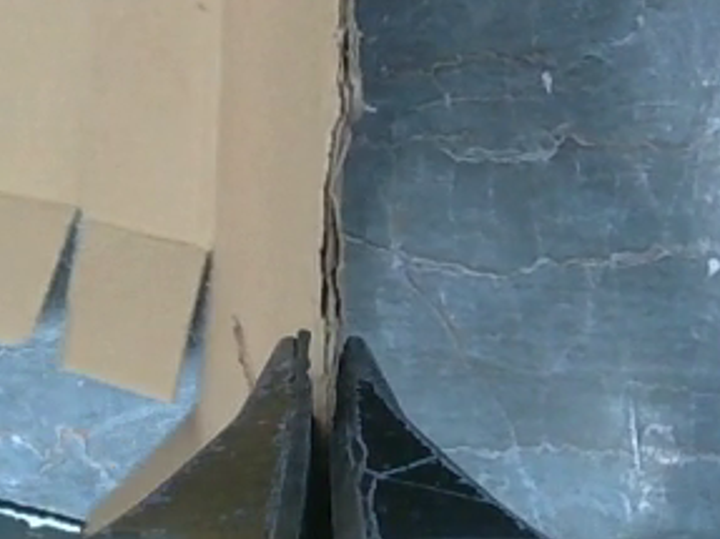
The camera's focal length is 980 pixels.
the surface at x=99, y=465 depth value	40.0 cm
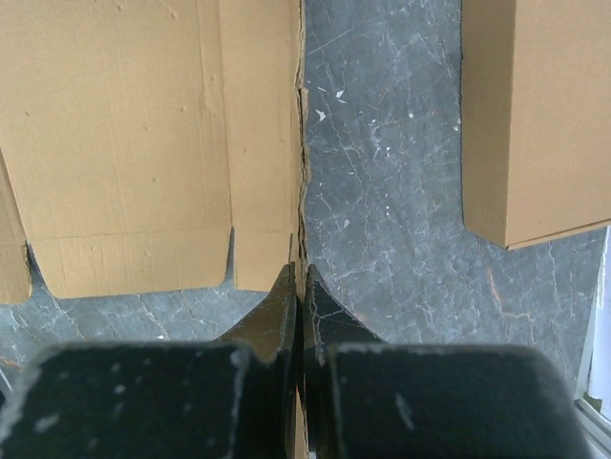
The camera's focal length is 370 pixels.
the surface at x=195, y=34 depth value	29.9 cm
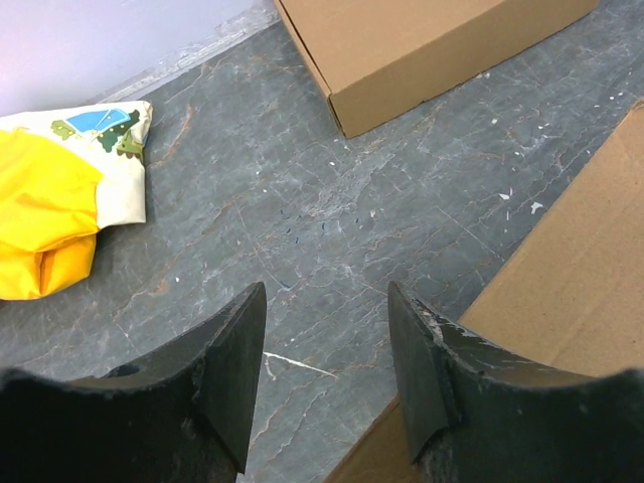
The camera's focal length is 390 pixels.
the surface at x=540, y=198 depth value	31.4 cm
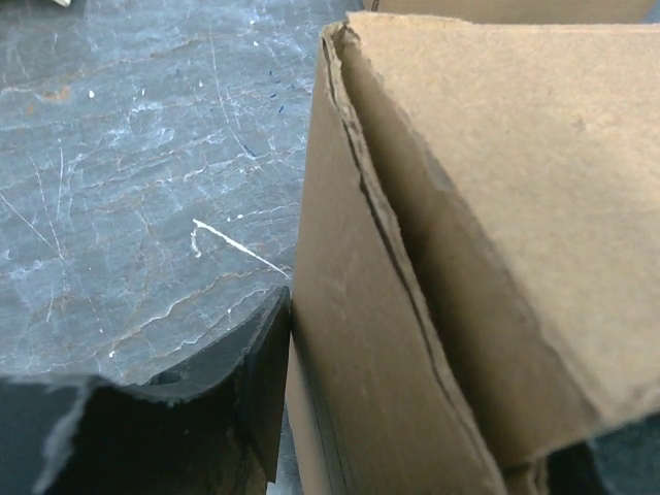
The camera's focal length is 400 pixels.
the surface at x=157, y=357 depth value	21.0 cm
